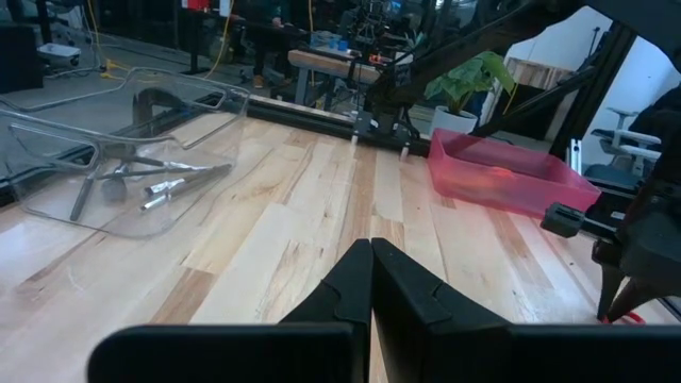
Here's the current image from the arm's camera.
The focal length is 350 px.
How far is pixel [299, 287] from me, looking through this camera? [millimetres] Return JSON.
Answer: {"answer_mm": 333}
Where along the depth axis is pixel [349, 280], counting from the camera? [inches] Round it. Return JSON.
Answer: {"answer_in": 3}
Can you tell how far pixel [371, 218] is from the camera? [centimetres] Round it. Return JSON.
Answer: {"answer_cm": 48}
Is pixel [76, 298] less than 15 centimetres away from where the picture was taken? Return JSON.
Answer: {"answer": false}
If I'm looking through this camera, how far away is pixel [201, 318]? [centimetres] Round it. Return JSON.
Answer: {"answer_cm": 28}
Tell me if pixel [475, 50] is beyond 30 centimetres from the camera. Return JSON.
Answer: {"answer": true}
